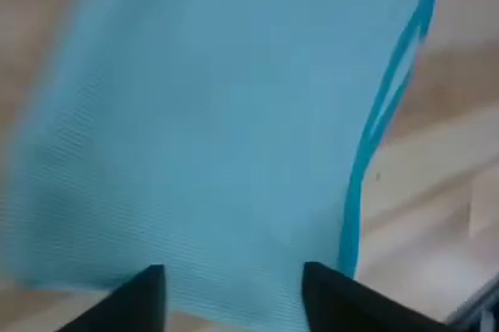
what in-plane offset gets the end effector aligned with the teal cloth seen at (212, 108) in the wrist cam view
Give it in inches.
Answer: left: 0.2 in, up: 1.7 in
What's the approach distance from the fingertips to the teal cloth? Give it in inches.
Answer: 1.5 in
